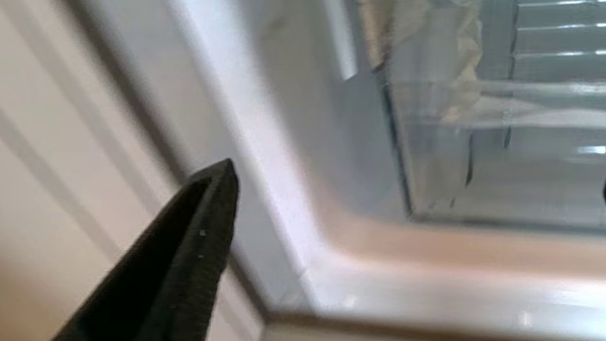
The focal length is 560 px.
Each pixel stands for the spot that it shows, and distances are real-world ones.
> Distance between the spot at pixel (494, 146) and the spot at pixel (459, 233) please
1.9 inches
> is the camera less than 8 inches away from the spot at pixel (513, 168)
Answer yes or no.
No
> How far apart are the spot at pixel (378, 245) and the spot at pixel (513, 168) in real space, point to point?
3.0 inches
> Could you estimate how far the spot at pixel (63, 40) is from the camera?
9.5 inches
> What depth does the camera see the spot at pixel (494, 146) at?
10.7 inches
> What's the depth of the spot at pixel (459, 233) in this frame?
10.4 inches
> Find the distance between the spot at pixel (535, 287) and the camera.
10.0 inches
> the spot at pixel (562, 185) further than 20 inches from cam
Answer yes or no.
No
